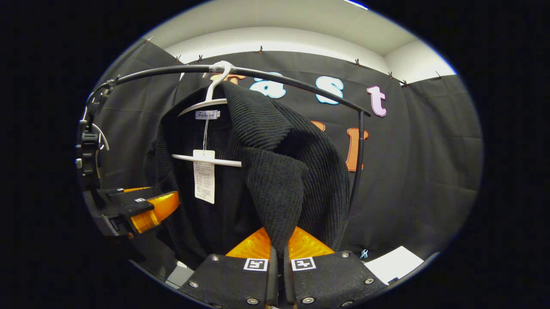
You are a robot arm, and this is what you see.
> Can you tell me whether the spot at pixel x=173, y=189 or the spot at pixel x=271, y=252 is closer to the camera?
spot at pixel x=271, y=252
